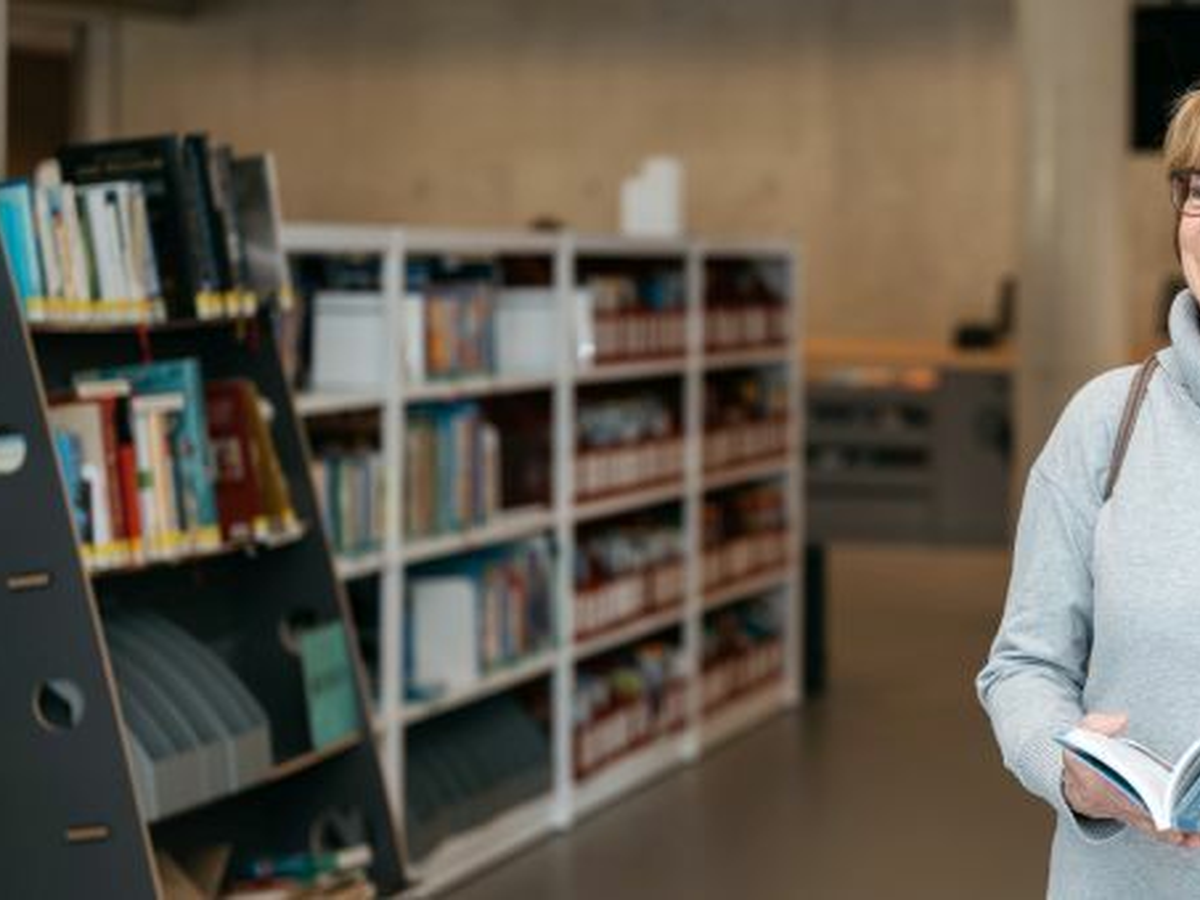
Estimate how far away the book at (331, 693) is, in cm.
556.2
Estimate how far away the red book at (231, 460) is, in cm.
526.2
